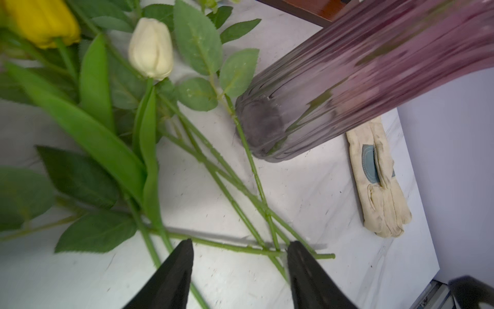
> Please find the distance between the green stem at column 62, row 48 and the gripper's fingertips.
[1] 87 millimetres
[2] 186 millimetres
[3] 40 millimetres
[2]
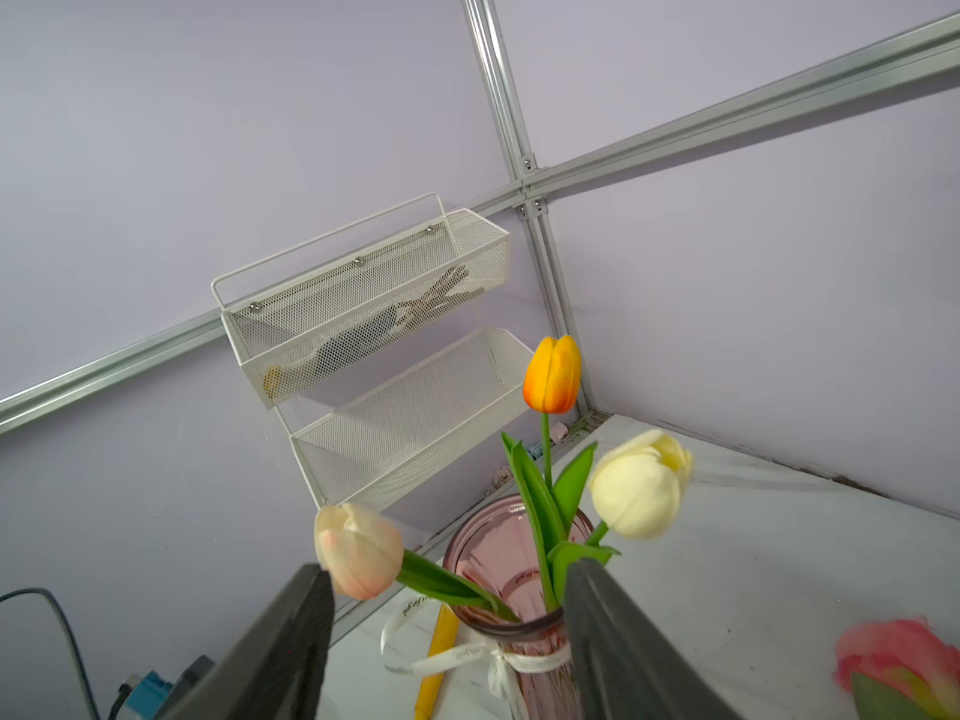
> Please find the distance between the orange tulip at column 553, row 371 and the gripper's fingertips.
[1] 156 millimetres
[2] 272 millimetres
[1]
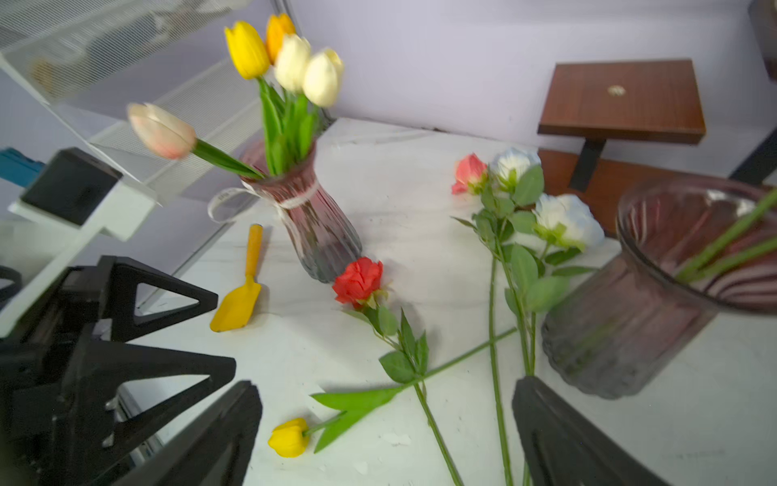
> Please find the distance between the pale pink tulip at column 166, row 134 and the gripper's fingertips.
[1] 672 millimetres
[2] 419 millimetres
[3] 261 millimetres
[3]
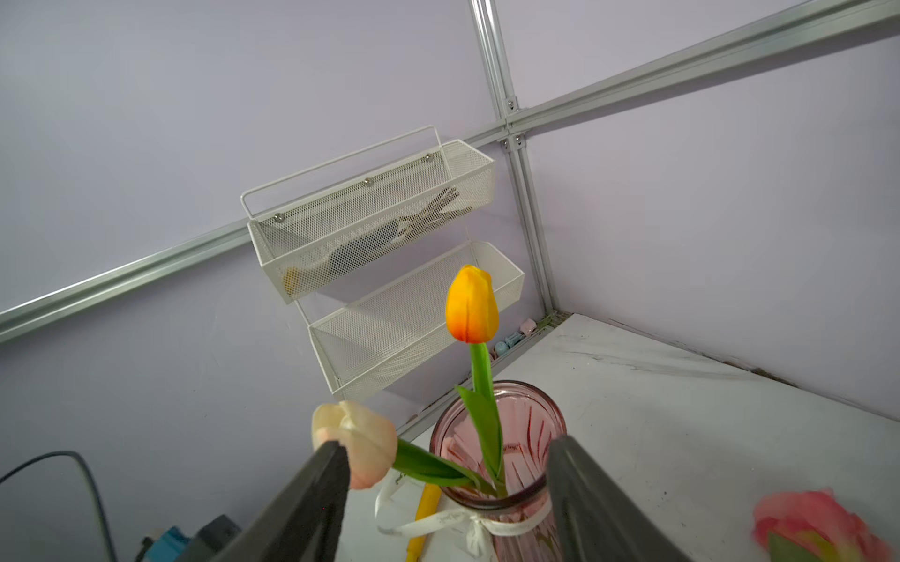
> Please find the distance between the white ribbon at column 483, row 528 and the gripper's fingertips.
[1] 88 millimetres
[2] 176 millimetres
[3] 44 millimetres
[2]
